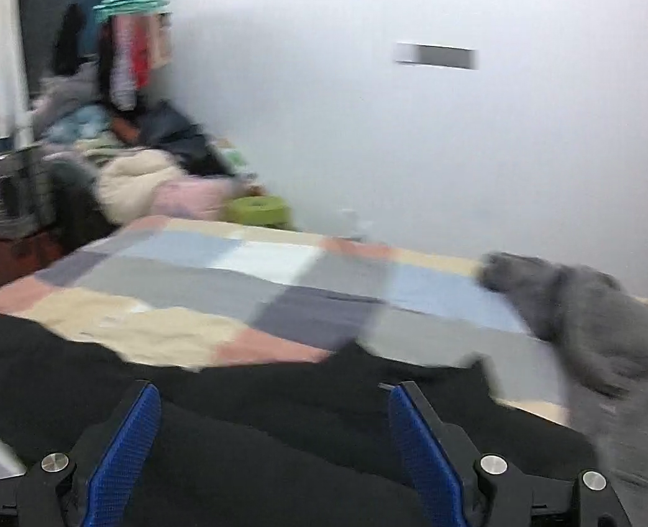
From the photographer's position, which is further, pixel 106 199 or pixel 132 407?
pixel 106 199

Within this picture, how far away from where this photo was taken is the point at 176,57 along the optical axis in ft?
5.54

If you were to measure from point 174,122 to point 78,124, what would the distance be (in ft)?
1.60

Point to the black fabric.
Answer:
(273, 524)

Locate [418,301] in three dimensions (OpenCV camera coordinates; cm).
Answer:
(16.6, 6.4, 65.3)

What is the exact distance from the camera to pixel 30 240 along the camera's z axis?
1305 mm

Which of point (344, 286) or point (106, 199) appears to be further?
point (106, 199)

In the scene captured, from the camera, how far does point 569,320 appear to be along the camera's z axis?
0.46 meters

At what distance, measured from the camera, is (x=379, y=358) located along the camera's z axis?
44.0 cm

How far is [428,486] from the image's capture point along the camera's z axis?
0.256ft

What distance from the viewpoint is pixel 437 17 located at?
131.0 centimetres

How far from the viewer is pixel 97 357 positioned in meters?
0.36

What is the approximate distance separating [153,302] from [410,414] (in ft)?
2.00

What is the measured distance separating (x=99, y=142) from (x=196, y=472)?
1768 millimetres

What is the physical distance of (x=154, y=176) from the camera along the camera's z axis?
5.086 ft

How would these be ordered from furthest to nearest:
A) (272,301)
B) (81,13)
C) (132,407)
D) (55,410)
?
(81,13)
(272,301)
(55,410)
(132,407)

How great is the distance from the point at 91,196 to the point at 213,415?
155.9cm

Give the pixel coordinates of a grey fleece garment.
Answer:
[646,368]

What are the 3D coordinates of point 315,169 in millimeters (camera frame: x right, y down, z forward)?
(-31, -433, 1744)
